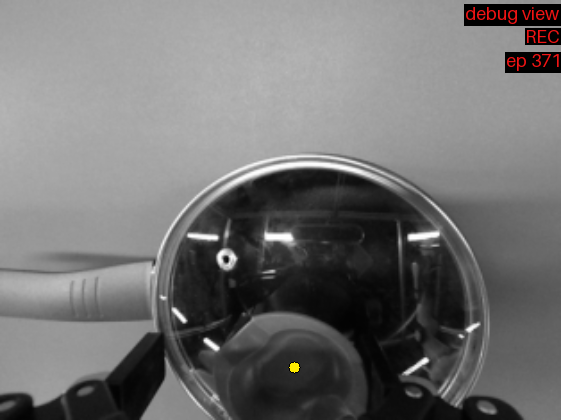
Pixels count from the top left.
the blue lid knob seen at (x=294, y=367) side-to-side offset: right by 1.5 cm
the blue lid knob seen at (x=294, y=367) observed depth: 12.5 cm
